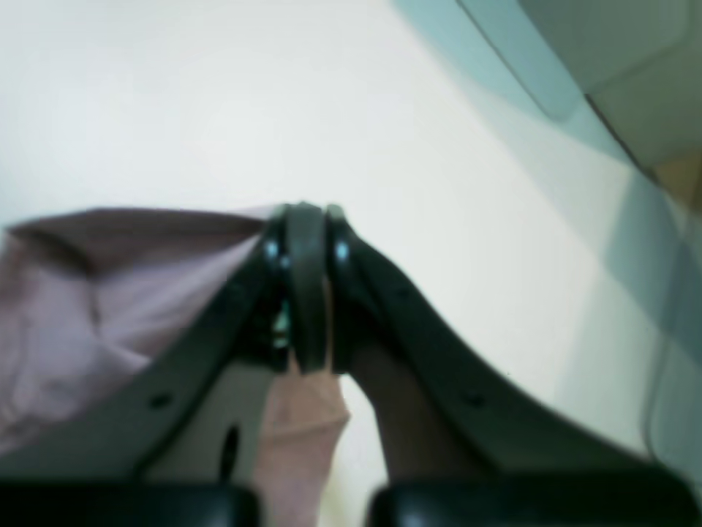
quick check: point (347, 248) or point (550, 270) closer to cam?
point (347, 248)
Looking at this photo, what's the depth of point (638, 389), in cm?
37.8
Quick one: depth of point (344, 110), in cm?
26.9
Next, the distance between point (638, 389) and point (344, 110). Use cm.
35.7
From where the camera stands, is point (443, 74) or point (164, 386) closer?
point (164, 386)
